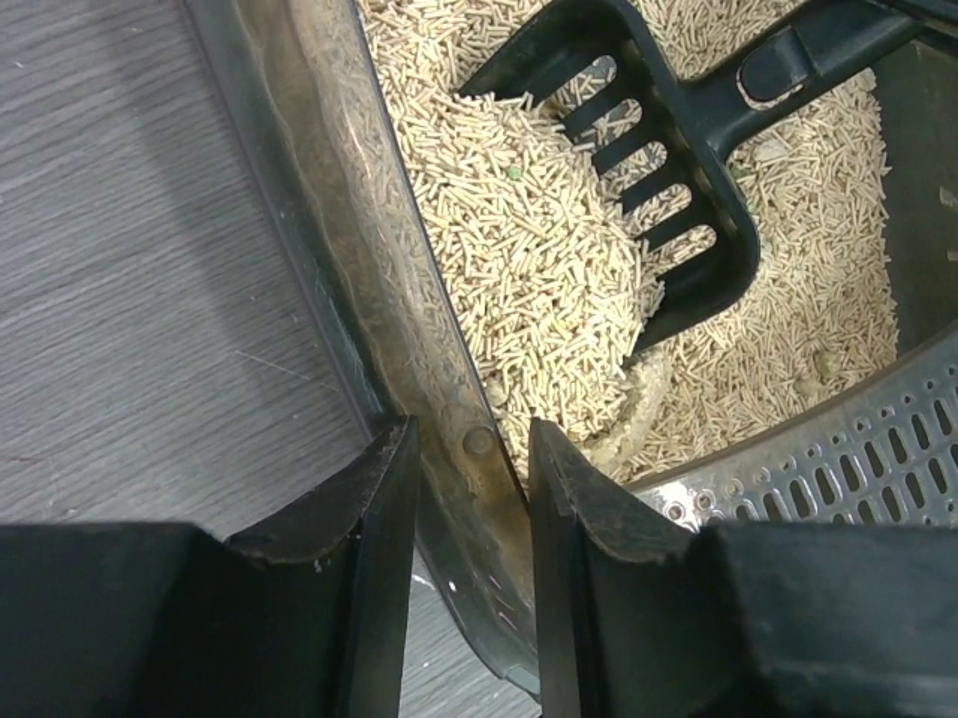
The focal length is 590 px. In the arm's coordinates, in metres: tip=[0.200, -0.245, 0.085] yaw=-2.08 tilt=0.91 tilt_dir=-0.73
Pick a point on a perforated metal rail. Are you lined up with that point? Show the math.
Perforated metal rail: pixel (837, 464)
Going straight down, the gripper lands at: (470, 428)
Offset right in the picture ~ 0.115 m
Offset up in the picture ~ -0.014 m
Picture right, in the arm's axes = (cos(yaw), sin(yaw)) = (cos(-2.08), sin(-2.08)) = (-0.487, -0.873)
Picture up, in the arm's axes = (-sin(yaw), cos(yaw)) = (0.873, -0.487)
Move = offset right * picture right + offset up * picture up = 0.115 * (-0.487, -0.873) + (-0.014) * (0.873, -0.487) = (-0.068, -0.094) m
New position = tip + move = (0.200, -0.245) + (-0.068, -0.094) = (0.132, -0.339) m
Distance to move = sqrt((-0.068)**2 + (-0.094)**2) = 0.116 m
Lined up (within 0.02 m)? 0.116 >= 0.02, so no
